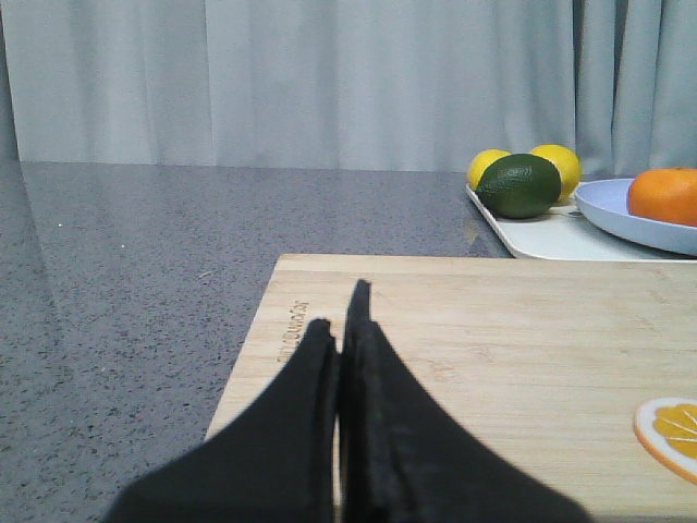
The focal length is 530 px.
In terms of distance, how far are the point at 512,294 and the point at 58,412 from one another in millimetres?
267

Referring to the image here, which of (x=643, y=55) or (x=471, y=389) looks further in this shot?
(x=643, y=55)

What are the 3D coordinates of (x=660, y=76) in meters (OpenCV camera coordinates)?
(0.424, -0.219, 0.734)

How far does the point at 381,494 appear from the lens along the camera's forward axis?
0.215 feet

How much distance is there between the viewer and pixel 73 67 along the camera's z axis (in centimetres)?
73.5

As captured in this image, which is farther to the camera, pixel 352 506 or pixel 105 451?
pixel 105 451

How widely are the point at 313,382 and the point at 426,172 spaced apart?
701mm

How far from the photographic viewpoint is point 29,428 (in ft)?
0.806

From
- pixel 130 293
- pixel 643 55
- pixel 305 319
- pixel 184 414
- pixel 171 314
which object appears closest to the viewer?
pixel 184 414

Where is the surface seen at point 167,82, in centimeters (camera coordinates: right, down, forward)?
(-25.0, -21.3, 73.8)

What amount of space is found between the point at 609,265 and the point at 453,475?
385 millimetres

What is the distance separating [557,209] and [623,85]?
10.73 inches

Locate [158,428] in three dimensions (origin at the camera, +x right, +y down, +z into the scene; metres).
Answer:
(-0.088, 0.088, 0.247)

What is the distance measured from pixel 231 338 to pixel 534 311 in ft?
0.609

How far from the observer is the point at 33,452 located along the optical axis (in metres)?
0.231

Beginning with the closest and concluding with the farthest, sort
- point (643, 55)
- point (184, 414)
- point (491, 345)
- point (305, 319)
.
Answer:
point (184, 414) → point (491, 345) → point (305, 319) → point (643, 55)

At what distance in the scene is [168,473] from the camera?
0.061 m

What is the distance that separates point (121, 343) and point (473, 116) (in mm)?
582

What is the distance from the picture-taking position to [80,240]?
482 millimetres

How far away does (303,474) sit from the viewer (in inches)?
2.45

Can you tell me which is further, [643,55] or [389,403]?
[643,55]

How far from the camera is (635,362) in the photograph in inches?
10.90

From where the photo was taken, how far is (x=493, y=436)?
223 millimetres
